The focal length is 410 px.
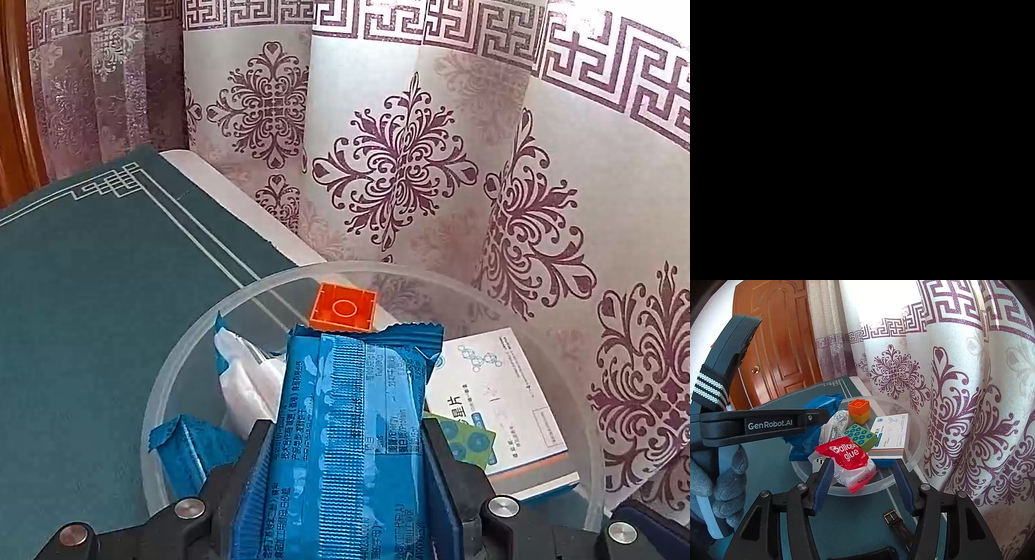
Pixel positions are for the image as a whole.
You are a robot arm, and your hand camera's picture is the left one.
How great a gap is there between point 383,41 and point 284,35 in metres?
0.196

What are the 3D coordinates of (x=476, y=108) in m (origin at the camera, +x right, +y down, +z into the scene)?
(0.095, -0.128, 0.272)

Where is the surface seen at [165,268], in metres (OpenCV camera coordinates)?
(-0.133, -0.011, 0.283)

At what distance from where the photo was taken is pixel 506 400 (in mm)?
189

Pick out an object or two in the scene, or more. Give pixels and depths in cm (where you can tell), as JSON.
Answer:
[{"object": "blue snack packet", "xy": [354, 382], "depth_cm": 11.5}, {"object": "white box", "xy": [500, 402], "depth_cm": 19.0}, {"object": "clear plastic bowl", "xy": [530, 335]}, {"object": "orange block", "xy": [345, 307], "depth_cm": 21.2}, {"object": "patterned curtain", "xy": [547, 156], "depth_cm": 18.9}]

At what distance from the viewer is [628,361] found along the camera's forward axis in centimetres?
16.0

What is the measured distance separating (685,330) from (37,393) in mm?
336

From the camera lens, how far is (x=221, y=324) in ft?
0.562

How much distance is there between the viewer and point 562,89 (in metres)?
0.167

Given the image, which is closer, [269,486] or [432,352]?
[269,486]

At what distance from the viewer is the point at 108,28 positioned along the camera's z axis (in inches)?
13.22

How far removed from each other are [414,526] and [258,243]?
0.855 ft

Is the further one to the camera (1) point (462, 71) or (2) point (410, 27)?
(1) point (462, 71)

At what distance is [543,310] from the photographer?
0.736 feet

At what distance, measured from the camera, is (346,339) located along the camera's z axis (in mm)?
127

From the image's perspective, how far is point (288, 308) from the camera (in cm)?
24.0

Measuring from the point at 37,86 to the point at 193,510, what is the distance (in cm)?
63.1

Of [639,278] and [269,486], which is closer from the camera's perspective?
[269,486]
